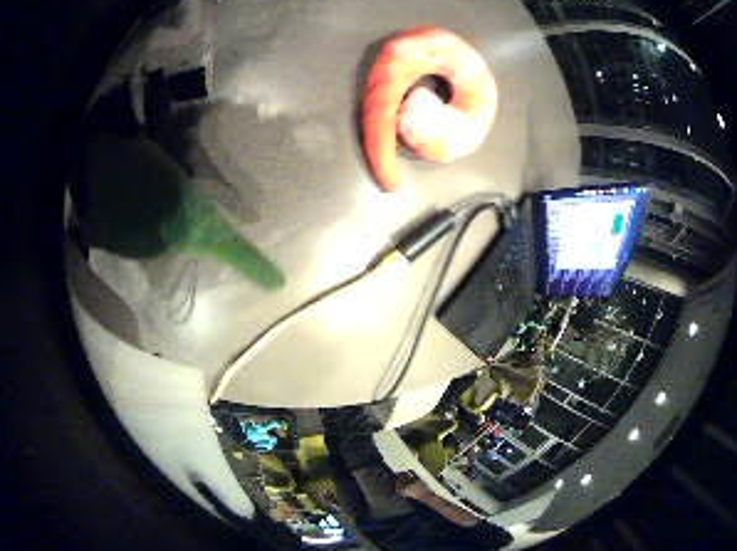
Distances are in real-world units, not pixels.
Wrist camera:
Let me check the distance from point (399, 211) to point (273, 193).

0.101m

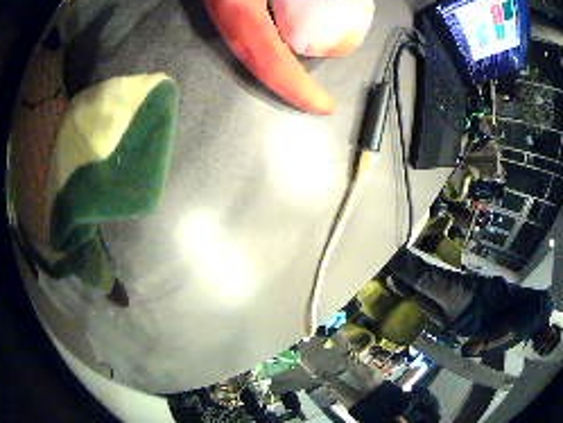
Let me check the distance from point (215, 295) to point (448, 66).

0.488m

